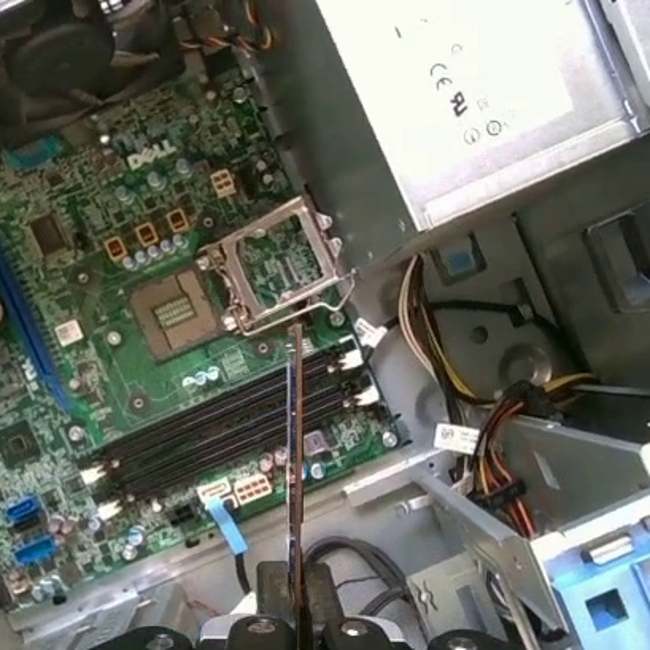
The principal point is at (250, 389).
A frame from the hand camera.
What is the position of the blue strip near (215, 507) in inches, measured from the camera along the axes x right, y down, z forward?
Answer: -0.7, 2.4, 12.9
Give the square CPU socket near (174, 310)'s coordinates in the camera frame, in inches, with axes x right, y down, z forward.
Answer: -1.7, -1.7, 13.6
